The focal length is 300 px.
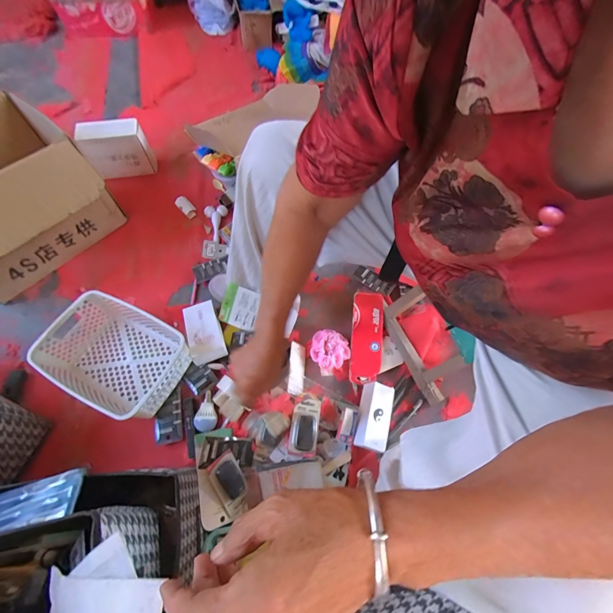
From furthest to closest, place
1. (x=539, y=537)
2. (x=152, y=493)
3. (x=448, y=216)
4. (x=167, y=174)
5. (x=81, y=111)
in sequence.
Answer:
(x=81, y=111)
(x=167, y=174)
(x=152, y=493)
(x=448, y=216)
(x=539, y=537)

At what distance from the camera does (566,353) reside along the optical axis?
0.636ft

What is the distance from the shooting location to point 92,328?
2.357ft

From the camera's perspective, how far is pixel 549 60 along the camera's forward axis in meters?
0.12

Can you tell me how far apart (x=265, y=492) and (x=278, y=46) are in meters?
1.70

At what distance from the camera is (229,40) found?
56.69 inches

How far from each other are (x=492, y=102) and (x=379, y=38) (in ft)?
0.23

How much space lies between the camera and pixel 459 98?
0.488ft

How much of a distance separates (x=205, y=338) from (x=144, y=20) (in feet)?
5.50

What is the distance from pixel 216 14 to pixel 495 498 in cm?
205.8

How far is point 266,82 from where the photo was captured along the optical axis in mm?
1247

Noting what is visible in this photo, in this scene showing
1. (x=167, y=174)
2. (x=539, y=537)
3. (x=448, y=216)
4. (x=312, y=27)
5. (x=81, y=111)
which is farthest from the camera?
(x=312, y=27)

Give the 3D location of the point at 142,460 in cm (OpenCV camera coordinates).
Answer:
(-34.4, 32.3, 62.7)

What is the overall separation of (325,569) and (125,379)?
26.45 inches

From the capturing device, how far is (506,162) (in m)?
0.16

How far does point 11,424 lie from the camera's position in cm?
55.2

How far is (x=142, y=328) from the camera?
0.72 metres

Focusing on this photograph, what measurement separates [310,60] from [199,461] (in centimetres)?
152.3

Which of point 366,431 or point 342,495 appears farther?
point 366,431

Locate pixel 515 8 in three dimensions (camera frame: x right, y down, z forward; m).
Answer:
(0.082, -0.117, 0.118)

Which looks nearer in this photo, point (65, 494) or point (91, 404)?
point (65, 494)

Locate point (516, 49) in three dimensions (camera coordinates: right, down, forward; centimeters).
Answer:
(8.6, -10.5, 12.2)
